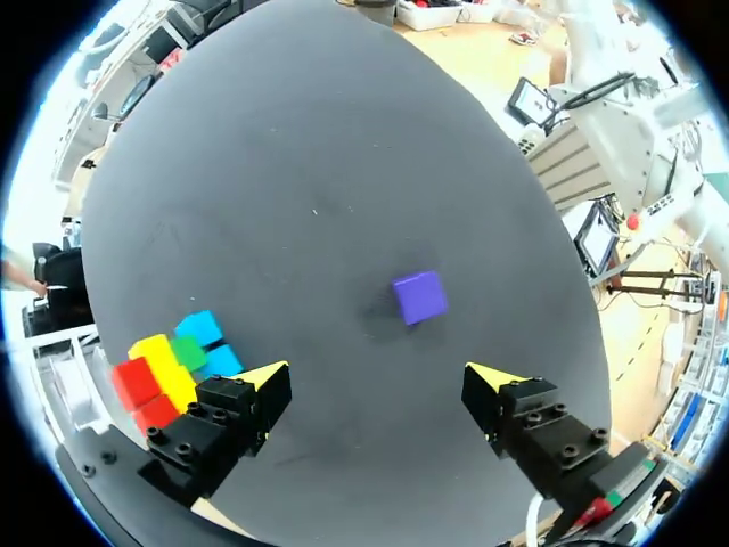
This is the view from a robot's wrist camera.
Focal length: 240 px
<question>How far is the point at <385, 156> from where the picture was taken (centimeters)?</question>
<answer>18.3 centimeters.</answer>
<question>How far is the purple cube at <419, 299> from where the picture was taken (centimeters)?</question>
<answer>15.5 centimeters.</answer>
<question>How far is the point at <174, 319> from where the picture was taken (centimeters)?</question>
<answer>19.2 centimeters.</answer>
<question>How far is the point at <342, 246> from where the picture was taken (centimeters)?</question>
<answer>18.6 centimeters.</answer>
<question>How far is the point at <499, 202> from where the picture was taken (centimeters)?</question>
<answer>18.1 centimeters.</answer>
<question>How far is the point at <250, 129> from where the picture was taken (centimeters)?</question>
<answer>18.5 centimeters.</answer>
<question>If I'm looking through this camera, how far away is the point at <276, 345> (centimeters)?</question>
<answer>18.9 centimeters.</answer>
